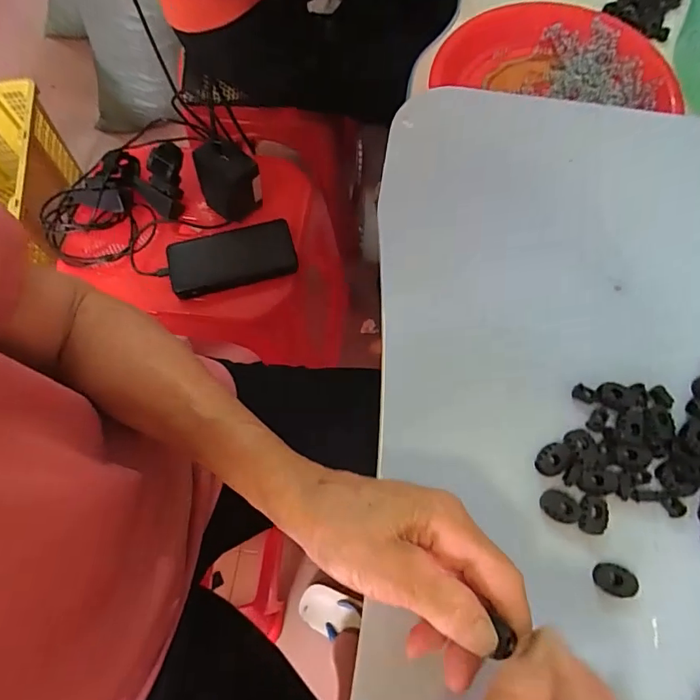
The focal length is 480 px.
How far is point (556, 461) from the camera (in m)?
0.288
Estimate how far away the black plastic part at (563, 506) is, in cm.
28.2
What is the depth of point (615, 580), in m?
0.268
